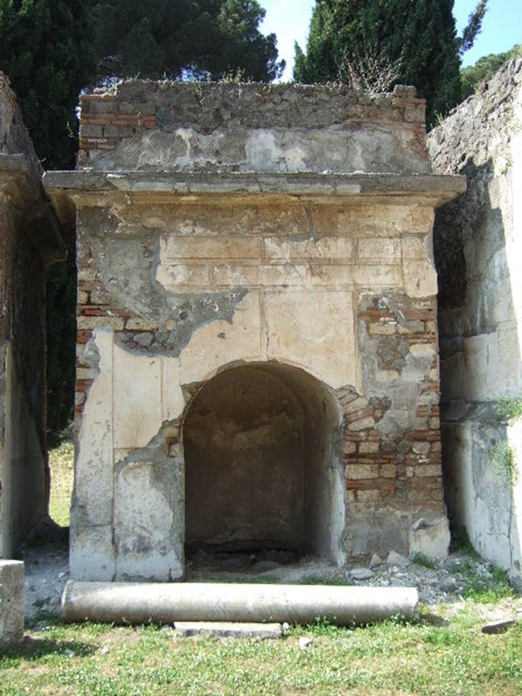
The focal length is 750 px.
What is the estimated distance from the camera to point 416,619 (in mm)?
5473

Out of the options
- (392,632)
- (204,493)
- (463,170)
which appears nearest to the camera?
(392,632)

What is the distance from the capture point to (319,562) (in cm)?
714

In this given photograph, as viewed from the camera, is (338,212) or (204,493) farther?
(204,493)

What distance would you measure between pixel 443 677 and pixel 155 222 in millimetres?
4397

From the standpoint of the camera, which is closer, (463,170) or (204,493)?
(463,170)

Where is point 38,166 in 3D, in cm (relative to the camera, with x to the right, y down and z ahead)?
(-249, -203, 835)

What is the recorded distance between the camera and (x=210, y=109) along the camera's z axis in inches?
278

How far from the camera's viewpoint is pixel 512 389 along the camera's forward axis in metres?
6.47

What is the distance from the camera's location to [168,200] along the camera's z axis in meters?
6.76

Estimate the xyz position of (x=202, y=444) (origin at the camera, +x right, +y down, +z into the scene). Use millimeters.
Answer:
(-711, 1177, 9133)

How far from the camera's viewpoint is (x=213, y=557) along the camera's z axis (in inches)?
325

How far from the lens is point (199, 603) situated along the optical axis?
545 cm

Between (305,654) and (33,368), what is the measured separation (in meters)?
4.89

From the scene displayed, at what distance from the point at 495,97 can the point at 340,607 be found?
4844 mm

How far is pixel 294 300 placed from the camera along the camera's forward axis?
22.5ft

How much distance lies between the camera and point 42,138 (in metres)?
11.3

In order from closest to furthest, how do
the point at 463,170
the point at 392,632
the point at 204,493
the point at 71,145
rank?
the point at 392,632 < the point at 463,170 < the point at 204,493 < the point at 71,145

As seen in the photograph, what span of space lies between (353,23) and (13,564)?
11760 mm

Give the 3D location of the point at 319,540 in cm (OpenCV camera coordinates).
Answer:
(61, 200, 777)

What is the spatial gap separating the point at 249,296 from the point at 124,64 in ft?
33.5

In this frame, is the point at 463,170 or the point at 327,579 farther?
the point at 463,170

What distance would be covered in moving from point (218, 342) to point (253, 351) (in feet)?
1.08
